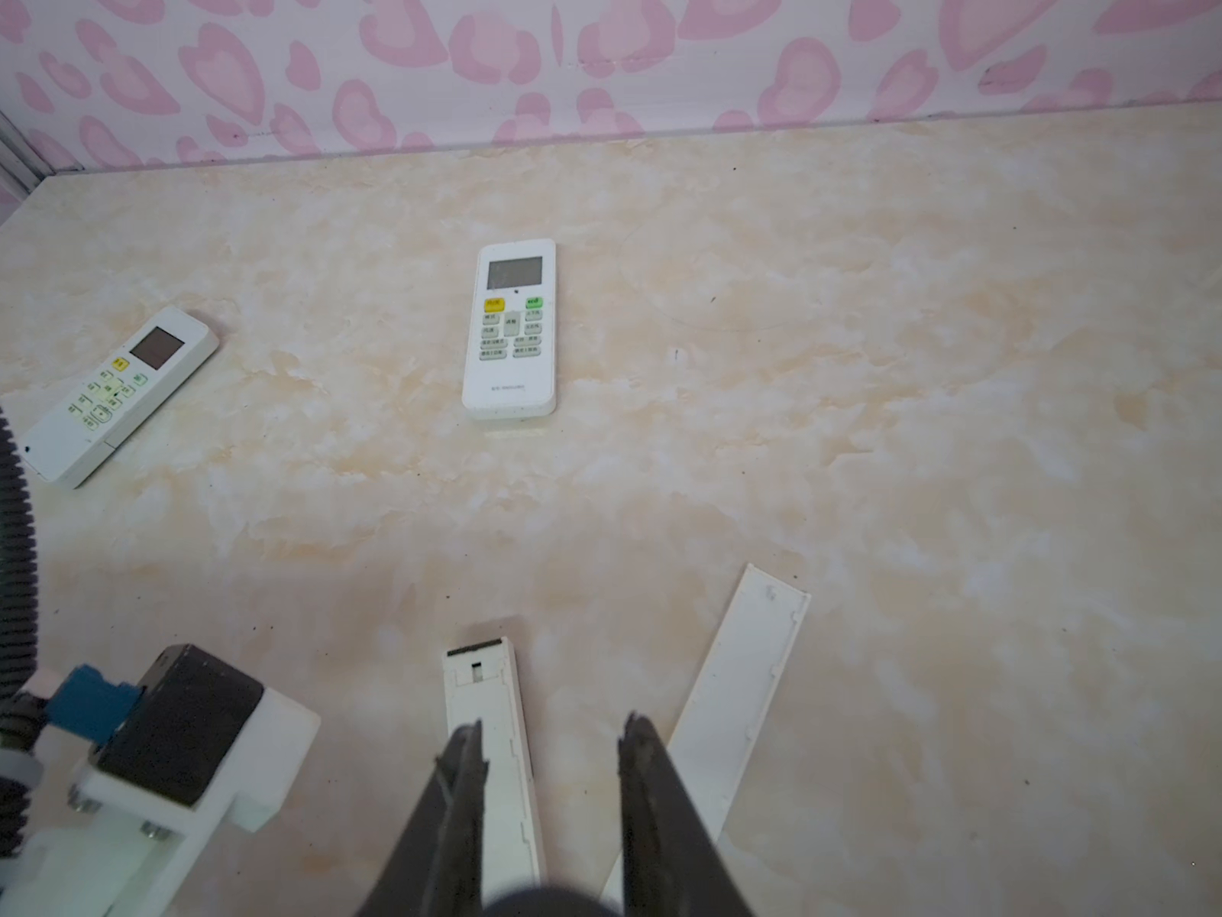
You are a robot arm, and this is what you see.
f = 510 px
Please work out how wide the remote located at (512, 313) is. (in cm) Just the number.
5.4
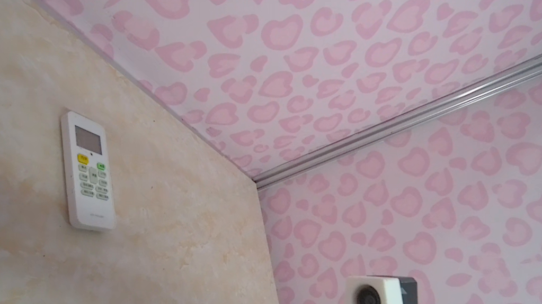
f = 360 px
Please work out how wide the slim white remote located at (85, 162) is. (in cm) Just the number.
5.3
